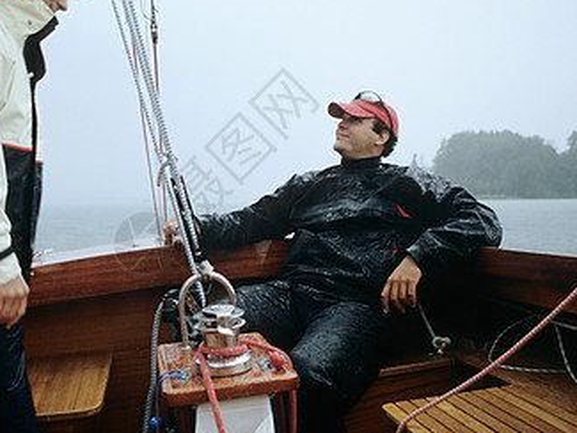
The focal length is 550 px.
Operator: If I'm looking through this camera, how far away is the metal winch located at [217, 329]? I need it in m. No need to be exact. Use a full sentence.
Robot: Looking through the camera, the metal winch located at [217, 329] is about 1.1m away.
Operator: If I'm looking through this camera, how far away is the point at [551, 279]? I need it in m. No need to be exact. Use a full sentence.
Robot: Looking through the camera, the point at [551, 279] is about 1.6m away.
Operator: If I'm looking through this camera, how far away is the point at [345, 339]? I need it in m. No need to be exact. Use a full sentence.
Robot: Looking through the camera, the point at [345, 339] is about 1.6m away.
